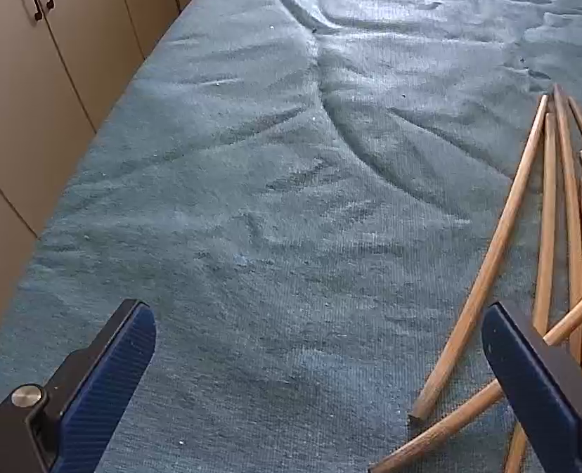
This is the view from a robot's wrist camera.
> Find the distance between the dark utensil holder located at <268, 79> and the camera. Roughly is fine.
Not in frame.
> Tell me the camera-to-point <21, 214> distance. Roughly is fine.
911 millimeters.
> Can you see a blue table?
Yep.
